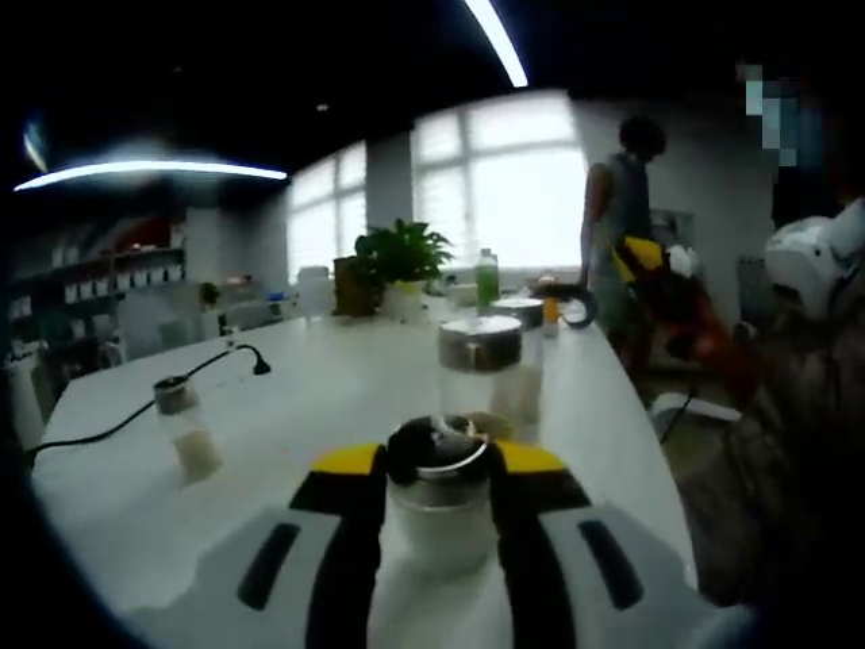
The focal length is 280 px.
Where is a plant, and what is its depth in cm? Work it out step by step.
Pixel: (407, 253)
Edge pixels: (363, 266), (445, 238)
Size in the image = sqrt((445 - 363)**2 + (266 - 238)**2) = 87 px
True size ~ 32.5 cm
Depth = focal length * true size / size in the image = 280 * 32.5 / 87 = 104.6 cm
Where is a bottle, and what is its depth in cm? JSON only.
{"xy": [488, 264], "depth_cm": 71.7}
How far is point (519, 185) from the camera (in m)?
2.297
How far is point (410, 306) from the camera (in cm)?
95.4
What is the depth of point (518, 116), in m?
2.122
